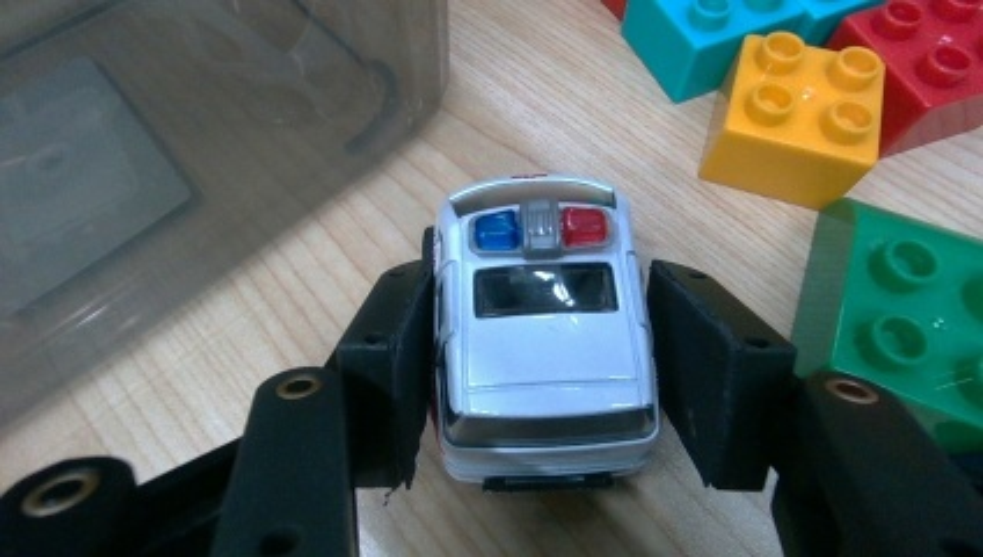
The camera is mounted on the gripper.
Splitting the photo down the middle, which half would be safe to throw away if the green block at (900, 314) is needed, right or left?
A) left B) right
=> A) left
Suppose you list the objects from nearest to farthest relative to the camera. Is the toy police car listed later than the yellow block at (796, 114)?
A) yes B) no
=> B) no
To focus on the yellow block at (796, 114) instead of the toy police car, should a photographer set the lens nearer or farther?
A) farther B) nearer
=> A) farther
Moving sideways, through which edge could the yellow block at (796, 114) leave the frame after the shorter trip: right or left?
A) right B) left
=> A) right
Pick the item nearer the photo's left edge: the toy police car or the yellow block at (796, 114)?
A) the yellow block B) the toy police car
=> B) the toy police car
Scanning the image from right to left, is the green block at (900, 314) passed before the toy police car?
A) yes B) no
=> A) yes
